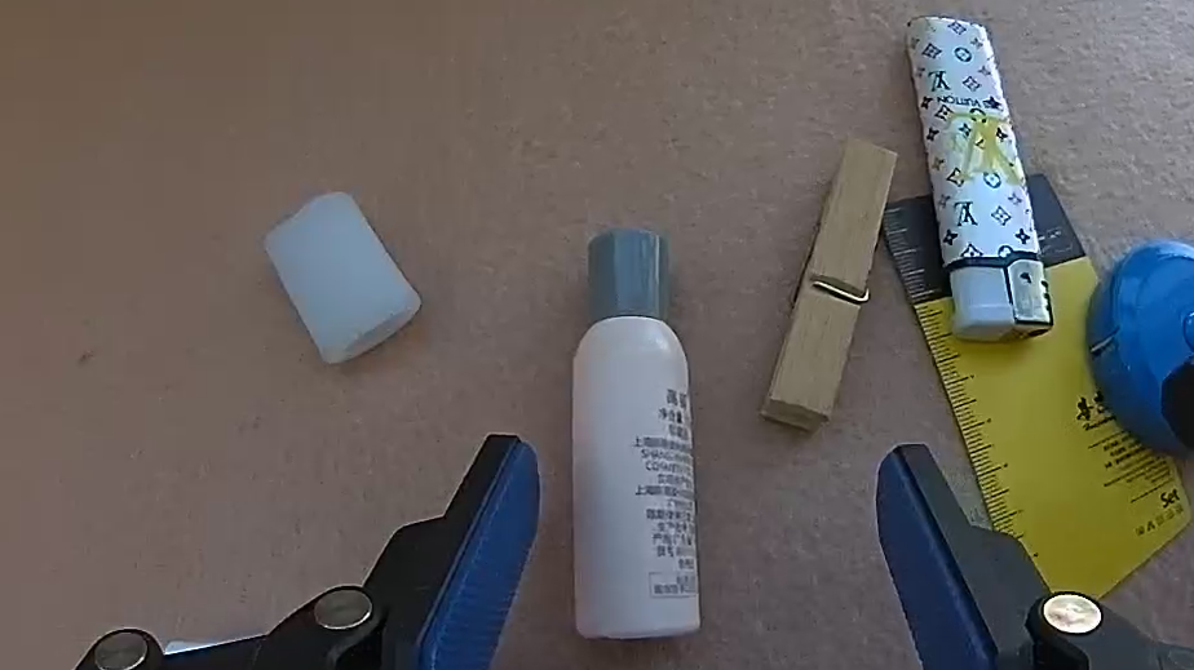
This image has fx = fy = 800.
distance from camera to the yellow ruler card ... 6 inches
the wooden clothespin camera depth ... 6 inches
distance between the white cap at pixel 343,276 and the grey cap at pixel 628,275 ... 2 inches
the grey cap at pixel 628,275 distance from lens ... 6 inches
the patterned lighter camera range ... 7 inches
